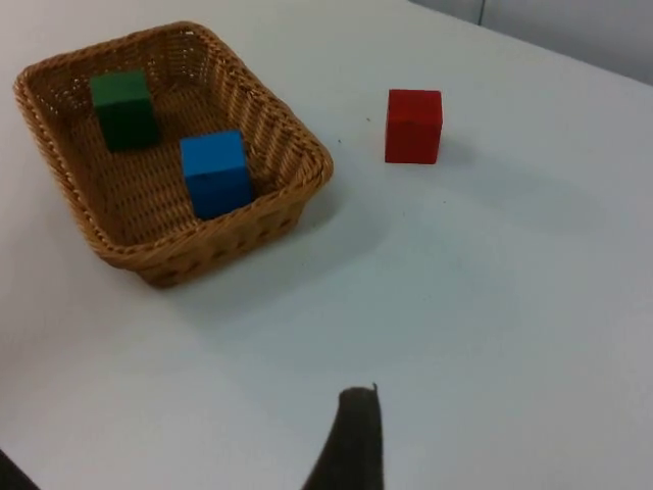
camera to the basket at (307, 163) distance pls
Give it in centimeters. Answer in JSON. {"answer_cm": 50.8}
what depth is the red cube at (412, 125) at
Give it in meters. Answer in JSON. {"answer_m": 0.556}
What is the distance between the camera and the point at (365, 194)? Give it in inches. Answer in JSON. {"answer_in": 22.2}
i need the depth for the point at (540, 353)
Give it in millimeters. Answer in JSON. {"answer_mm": 451}
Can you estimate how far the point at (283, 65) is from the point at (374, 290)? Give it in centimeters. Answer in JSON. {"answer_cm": 33.2}
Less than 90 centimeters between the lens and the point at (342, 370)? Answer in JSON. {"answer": true}
